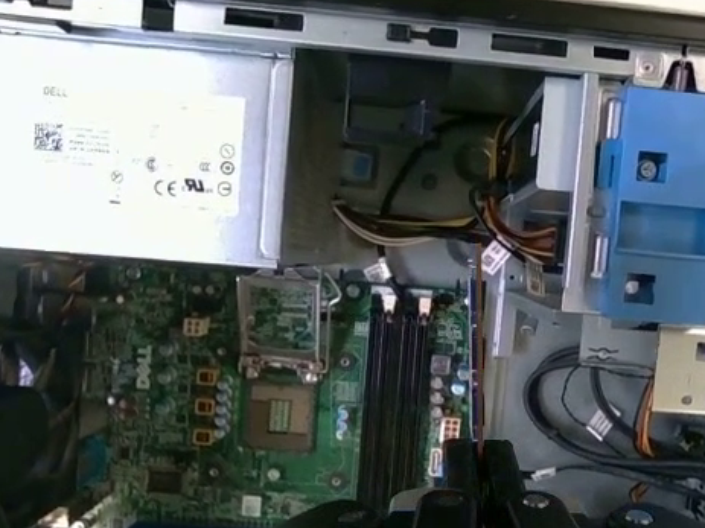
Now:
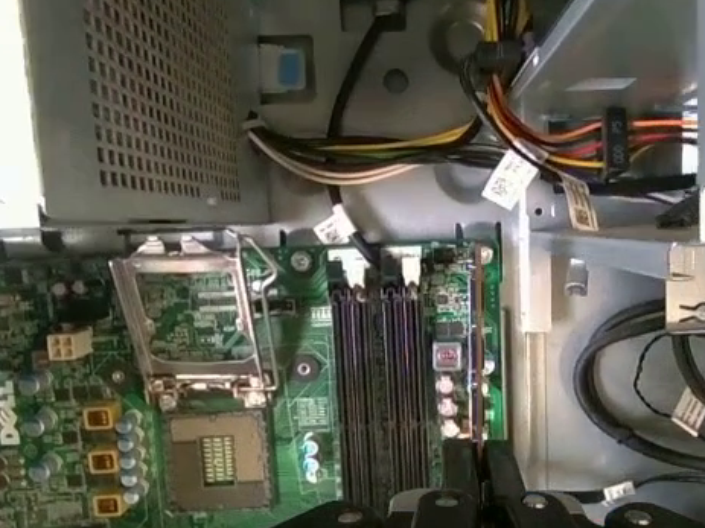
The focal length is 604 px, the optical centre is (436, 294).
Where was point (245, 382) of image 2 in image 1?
[306, 366]
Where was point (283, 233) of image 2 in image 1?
[342, 271]
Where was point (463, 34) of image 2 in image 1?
[477, 156]
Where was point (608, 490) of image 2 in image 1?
[539, 472]
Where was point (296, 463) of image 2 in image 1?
[330, 425]
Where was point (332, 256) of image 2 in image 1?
[374, 290]
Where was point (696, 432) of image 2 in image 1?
[602, 438]
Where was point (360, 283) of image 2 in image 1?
[390, 310]
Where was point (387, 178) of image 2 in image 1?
[416, 244]
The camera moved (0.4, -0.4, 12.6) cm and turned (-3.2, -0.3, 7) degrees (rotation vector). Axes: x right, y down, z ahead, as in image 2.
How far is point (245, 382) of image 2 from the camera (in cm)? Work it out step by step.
Match in image 1: (306, 366)
Lens distortion: small
Without the rotation = (306, 366) rotated by (3.2, 0.3, -7) degrees = (318, 347)
Disparity in x = 318 - 245 = 73 px
Pixels from centre = 318 - 436 = -118 px
Depth = (focal length * move right - pixels from centre * move ahead) / disparity = (604 * 0.4 - (-118) * 12.6) / 73 = (241.6 - (-1486.8)) / 73 = 1728.4 / 73 = 23.7 cm
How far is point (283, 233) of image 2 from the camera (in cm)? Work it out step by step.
Match in image 1: (342, 271)
Lens distortion: small
Without the rotation = (342, 271) rotated by (3.2, 0.3, -7) degrees = (341, 249)
Disparity in x = 341 - 283 = 58 px
Pixels from centre = 341 - 436 = -95 px
Depth = (focal length * move right - pixels from centre * move ahead) / disparity = (604 * 0.4 - (-95) * 12.6) / 58 = (241.6 - (-1197)) / 58 = 1438.6 / 58 = 24.8 cm
